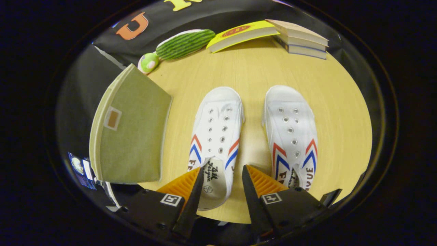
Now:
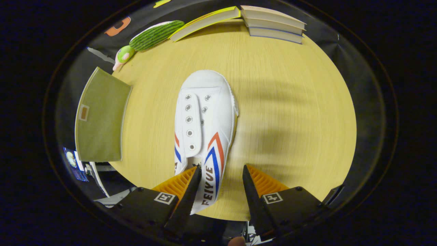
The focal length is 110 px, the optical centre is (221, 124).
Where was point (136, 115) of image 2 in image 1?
[188, 131]
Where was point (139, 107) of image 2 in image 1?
[191, 122]
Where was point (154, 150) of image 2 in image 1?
hidden
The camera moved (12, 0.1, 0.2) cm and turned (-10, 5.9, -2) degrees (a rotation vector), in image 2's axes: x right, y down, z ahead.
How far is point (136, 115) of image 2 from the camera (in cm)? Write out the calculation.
Match in image 1: (188, 131)
Lens distortion: too large to triangulate
Estimated depth ≈ 21.0 cm
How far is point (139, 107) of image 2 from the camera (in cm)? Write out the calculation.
Match in image 1: (191, 122)
Lens distortion: too large to triangulate
Estimated depth ≈ 21.3 cm
